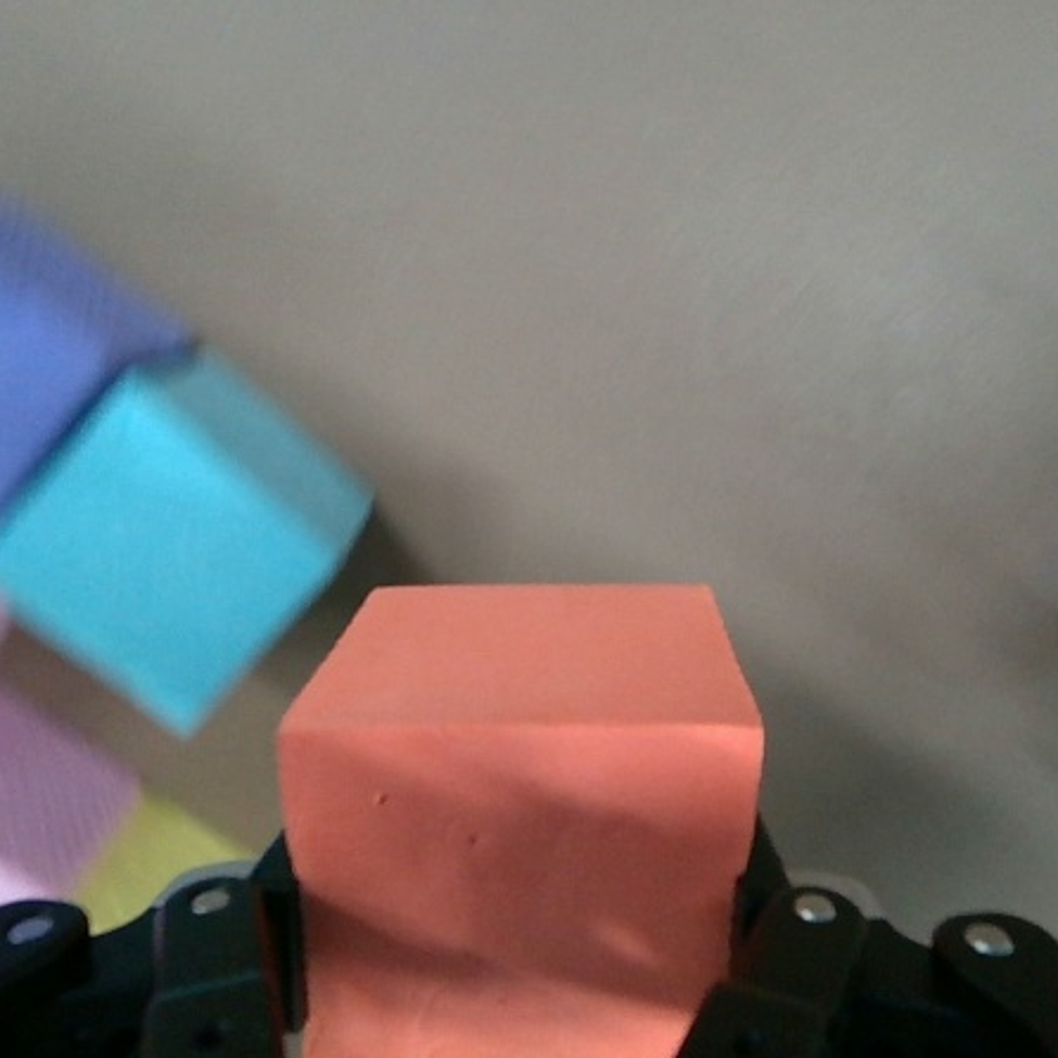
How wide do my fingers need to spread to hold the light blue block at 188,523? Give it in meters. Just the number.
0.063
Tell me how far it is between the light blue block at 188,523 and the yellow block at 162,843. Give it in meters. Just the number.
0.130
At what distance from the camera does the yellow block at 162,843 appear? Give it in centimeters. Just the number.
28.0
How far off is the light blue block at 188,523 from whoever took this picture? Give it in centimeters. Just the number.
20.8
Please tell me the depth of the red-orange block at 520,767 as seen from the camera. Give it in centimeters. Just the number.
11.5
